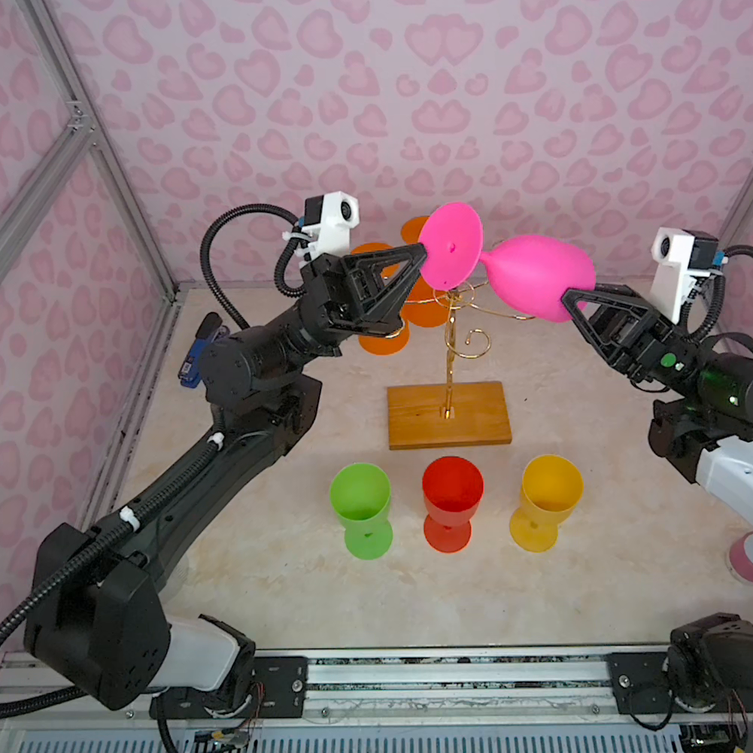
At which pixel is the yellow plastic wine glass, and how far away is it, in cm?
(551, 486), 80.9 cm
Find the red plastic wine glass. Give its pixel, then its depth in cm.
(453, 487), 78.3 cm
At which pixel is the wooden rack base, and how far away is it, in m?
(480, 409), 1.004 m
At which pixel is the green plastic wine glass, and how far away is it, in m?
(360, 494), 0.812 m
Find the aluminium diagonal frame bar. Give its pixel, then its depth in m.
(71, 135), 0.900 m
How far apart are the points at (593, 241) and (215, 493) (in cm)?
91.6
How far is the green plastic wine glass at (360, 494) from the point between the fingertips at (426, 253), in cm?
44.6
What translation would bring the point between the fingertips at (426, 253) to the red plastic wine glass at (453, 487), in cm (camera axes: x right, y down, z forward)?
4.8, 28.5, 28.5
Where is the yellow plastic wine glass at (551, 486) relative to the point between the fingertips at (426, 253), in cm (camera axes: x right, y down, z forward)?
19.0, 29.1, 31.2
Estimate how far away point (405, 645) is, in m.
0.784
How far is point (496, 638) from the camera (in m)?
0.792
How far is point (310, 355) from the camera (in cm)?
55.5
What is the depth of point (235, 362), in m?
0.482
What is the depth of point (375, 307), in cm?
49.9
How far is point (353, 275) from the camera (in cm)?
51.5
